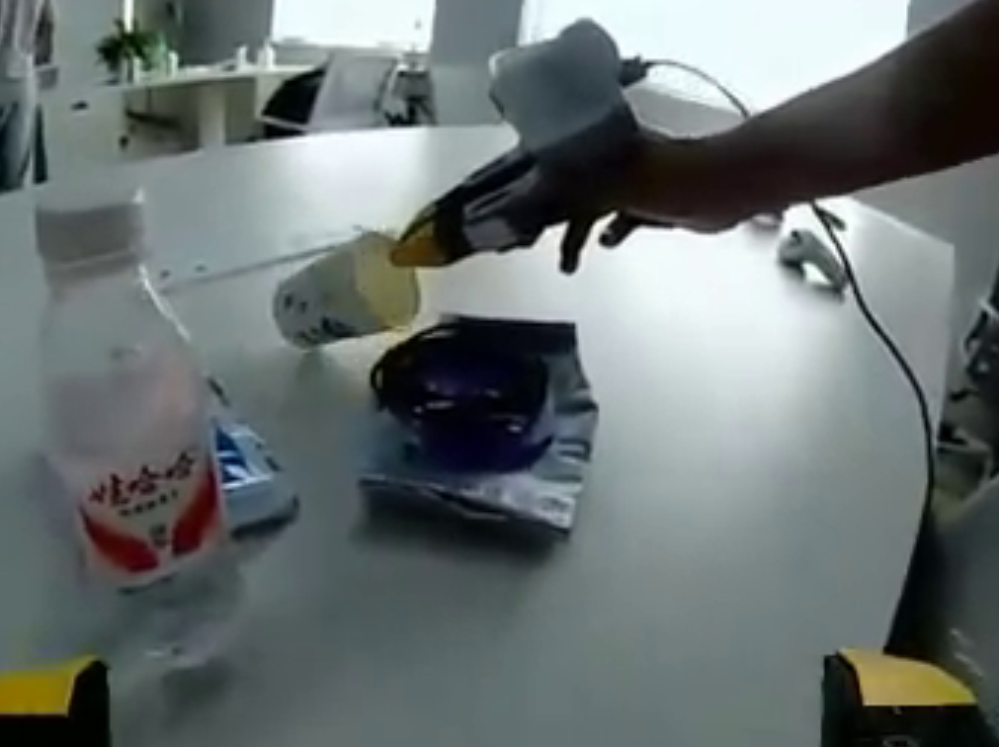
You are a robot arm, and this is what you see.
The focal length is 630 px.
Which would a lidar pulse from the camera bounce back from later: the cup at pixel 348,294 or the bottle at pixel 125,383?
the cup
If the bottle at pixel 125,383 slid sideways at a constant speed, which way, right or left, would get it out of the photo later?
right
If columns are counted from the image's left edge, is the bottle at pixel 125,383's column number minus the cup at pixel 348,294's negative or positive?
negative
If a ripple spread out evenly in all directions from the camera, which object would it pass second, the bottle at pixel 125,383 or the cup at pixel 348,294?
the cup
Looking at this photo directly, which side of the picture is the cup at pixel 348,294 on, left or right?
left
